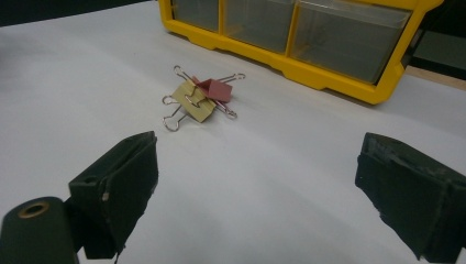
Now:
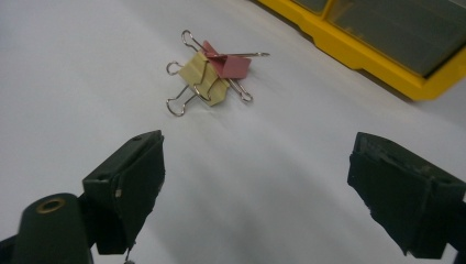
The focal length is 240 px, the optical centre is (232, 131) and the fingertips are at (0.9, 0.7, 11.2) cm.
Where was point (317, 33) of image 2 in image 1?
[284, 67]
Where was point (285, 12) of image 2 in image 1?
[256, 56]
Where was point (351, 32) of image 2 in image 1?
[312, 62]
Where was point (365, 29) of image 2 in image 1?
[322, 59]
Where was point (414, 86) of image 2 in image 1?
[369, 91]
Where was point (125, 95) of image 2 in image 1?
[127, 120]
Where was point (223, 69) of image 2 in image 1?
[209, 91]
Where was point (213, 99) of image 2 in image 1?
[203, 114]
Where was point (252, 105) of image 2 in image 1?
[237, 120]
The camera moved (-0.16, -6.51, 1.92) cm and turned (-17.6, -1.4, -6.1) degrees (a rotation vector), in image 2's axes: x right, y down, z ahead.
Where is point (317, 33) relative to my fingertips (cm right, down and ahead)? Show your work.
Same point in image 1: (284, 67)
Lens distortion: small
Corrected for the turn = (284, 67) rotated by (17.6, 1.4, 6.1) degrees = (310, -15)
Disparity in y = -15 - 33 = -48 px
Pixels from centre = -15 - 131 = -146 px
Depth = (focal length * move down - pixels from centre * move ahead) / disparity = (240 * (-6.51) - (-146) * 1.92) / (-48) = (-1562.4 - (-280.32)) / (-48) = -1282.08 / (-48) = 26.7 cm
Right of the camera = (x - centre x) * depth / focal length = (317 - 232) * 26.7 / 240 = 9.5 cm
Down from the camera = (y - centre y) * depth / focal length = (33 - 131) * 26.7 / 240 = -10.9 cm
Offset = (right, down, depth) - fingertips = (9.5, -10.9, 26.7) - (0.9, 0.7, 11.2) = (8.6, -11.6, 15.5) cm
If I closed now, would that point be between the fingertips? no
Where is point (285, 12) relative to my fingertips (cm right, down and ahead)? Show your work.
Same point in image 1: (256, 56)
Lens distortion: small
Corrected for the turn = (256, 56) rotated by (17.6, 1.4, 6.1) degrees = (280, -33)
Disparity in y = -33 - 12 = -45 px
Pixels from centre = -33 - 131 = -164 px
Depth = (focal length * move down - pixels from centre * move ahead) / disparity = (240 * (-6.51) - (-164) * 1.92) / (-45) = (-1562.4 - (-314.88)) / (-45) = -1247.52 / (-45) = 27.7 cm
Right of the camera = (x - centre x) * depth / focal length = (285 - 232) * 27.7 / 240 = 6.1 cm
Down from the camera = (y - centre y) * depth / focal length = (12 - 131) * 27.7 / 240 = -13.7 cm
Offset = (right, down, depth) - fingertips = (6.1, -13.7, 27.7) - (0.9, 0.7, 11.2) = (5.2, -14.4, 16.5) cm
If I closed now, would that point be between the fingertips? no
